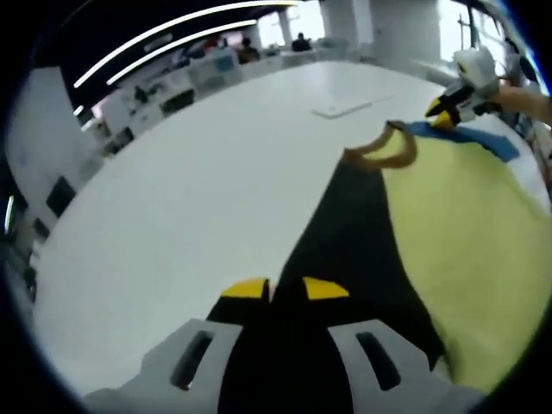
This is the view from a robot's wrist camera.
(1) How far off is point (250,170) from whoever took this picture?
Solution: 21.8 centimetres
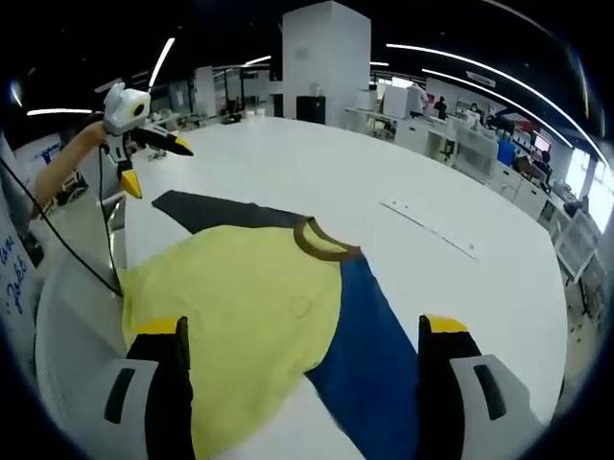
(2) How far off is point (303,361) from whoever took this picture?
Solution: 20.3 centimetres
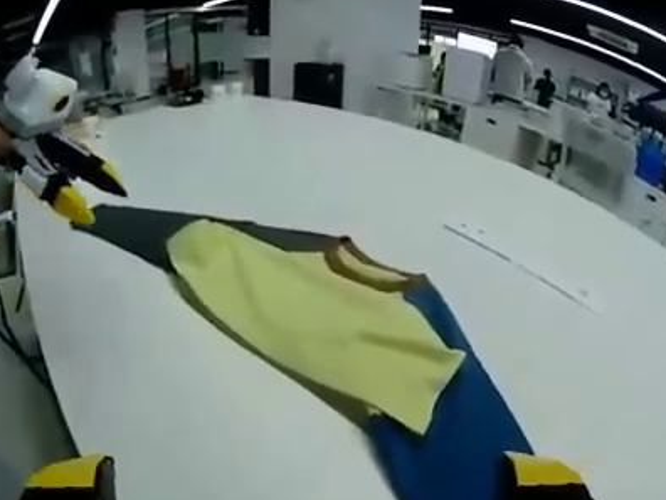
(3) How far off is point (204,194) from whoever took this picture?
Solution: 60.8 centimetres
